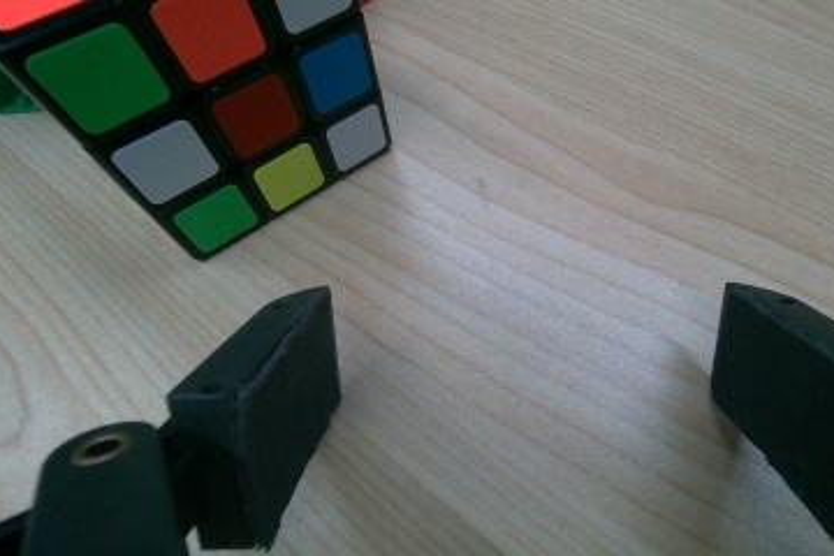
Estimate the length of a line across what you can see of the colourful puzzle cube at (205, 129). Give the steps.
Actual size ≈ 6.4 cm
Edge pixels: (68, 129), (388, 129)
Size in the image = 388 - 68 = 320 px
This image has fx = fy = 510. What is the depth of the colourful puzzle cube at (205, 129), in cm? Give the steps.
Distance = focal length * actual size / size in the image = 510 * 6.4 / 320 = 10.2 cm
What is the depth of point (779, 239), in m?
0.12
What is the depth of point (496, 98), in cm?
14.5
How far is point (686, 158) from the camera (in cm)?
13.4
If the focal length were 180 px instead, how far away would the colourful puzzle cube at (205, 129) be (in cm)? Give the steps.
Distance = focal length * actual size / size in the image = 180 * 6.4 / 320 = 3.6 cm
